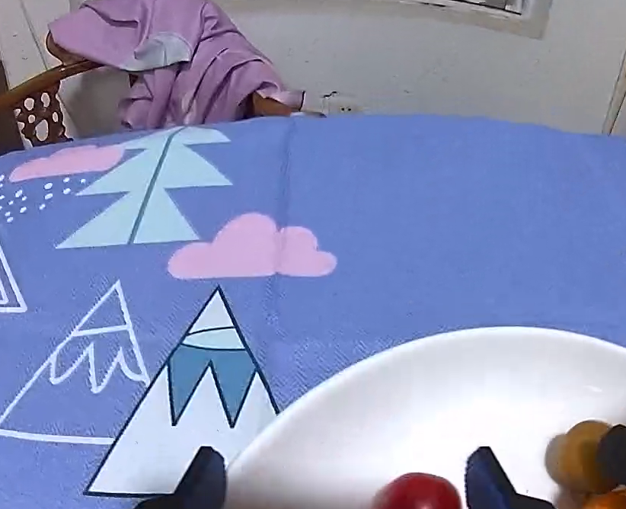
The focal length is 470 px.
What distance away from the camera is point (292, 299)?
0.225 m

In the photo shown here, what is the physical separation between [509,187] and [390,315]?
15.5 cm

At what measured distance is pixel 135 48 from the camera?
767 mm

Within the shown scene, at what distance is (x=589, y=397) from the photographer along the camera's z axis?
0.160 metres

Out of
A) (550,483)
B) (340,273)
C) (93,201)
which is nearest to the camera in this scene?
(550,483)

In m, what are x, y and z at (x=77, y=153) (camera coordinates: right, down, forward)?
(-0.182, -0.085, 0.327)

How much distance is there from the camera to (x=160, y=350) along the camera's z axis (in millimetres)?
200

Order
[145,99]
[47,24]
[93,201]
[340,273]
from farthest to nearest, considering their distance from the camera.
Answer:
[47,24] → [145,99] → [93,201] → [340,273]

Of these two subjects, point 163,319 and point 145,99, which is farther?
point 145,99

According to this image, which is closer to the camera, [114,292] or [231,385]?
[231,385]

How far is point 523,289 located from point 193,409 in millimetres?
179

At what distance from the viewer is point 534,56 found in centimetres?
107.9

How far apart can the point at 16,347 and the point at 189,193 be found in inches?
5.39

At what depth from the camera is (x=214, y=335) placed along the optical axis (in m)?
0.207

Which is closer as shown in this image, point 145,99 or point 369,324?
point 369,324

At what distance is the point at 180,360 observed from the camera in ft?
0.644

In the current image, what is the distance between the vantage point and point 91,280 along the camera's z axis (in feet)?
0.761

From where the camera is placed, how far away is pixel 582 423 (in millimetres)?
148

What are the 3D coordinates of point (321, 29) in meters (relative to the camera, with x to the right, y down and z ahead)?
(0.013, -0.555, 1.056)

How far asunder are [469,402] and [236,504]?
0.092 m

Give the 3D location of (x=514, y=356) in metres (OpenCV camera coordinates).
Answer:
(0.077, 0.037, 0.165)

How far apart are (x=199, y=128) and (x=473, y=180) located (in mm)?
202

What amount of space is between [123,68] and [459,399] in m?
0.847
